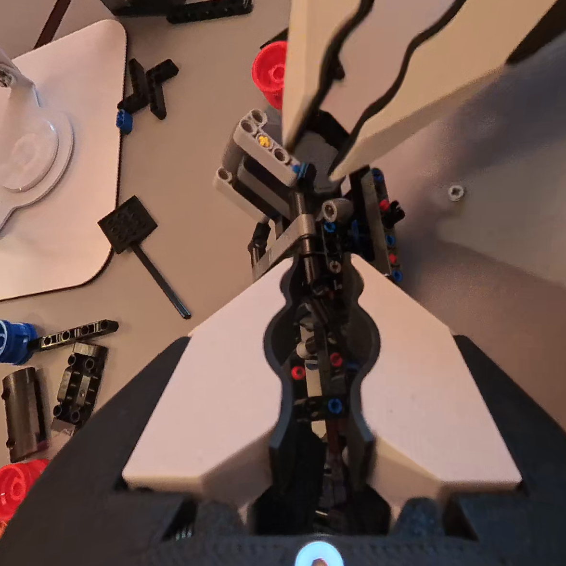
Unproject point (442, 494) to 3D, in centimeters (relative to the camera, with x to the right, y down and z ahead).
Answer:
(2.6, 3.4, 5.8)

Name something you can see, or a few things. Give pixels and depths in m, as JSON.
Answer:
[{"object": "grey table", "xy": [510, 338], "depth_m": 0.168}, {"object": "half-built lego chassis", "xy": [366, 218], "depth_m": 0.165}, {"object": "blue hub", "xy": [0, 340], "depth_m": 0.288}, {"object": "axle", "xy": [163, 282], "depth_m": 0.254}]

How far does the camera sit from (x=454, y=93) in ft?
0.36

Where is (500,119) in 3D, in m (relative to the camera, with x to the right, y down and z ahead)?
(0.114, -0.084, 0.195)

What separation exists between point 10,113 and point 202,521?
41.1 centimetres

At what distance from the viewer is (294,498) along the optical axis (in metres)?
0.13

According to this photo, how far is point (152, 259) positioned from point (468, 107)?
0.693ft

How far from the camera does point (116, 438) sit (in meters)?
0.07

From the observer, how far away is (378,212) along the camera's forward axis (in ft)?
0.53

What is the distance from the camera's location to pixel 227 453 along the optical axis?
2.65 inches

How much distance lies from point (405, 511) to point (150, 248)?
24.7 cm

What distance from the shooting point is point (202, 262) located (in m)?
0.25

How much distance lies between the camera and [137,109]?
0.31 m

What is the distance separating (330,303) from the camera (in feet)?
0.45
